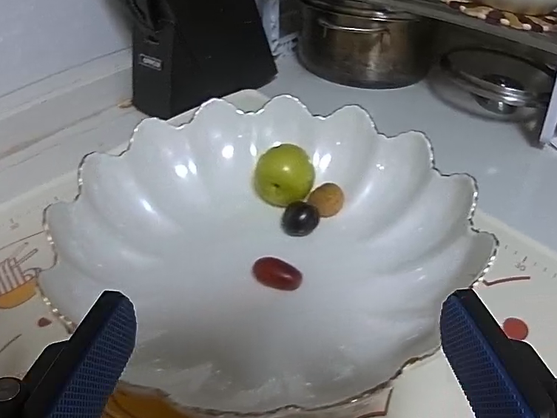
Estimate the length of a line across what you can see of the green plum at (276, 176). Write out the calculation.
Actual span ≈ 5.0 cm
Endpoints: (254, 186), (311, 163)
Apparent span = √((311 − 254)² + (186 − 163)²) = 61 px
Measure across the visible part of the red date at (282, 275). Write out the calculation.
Actual span ≈ 3.5 cm
Endpoints: (253, 264), (300, 283)
Apparent span = √((300 − 253)² + (283 − 264)²) = 51 px
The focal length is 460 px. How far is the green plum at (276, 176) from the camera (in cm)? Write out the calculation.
Depth = focal length × actual span / apparent span = 460 × 5.0 / 61 = 37.7 cm
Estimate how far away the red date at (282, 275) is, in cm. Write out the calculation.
Depth = focal length × actual span / apparent span = 460 × 3.5 / 51 = 31.6 cm
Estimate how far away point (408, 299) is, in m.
0.284
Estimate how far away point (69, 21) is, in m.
0.464
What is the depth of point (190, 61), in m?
0.471
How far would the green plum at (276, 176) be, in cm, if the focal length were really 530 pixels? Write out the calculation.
Depth = focal length × actual span / apparent span = 530 × 5.0 / 61 = 43.4 cm
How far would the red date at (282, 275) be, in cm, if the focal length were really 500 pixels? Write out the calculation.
Depth = focal length × actual span / apparent span = 500 × 3.5 / 51 = 34.3 cm
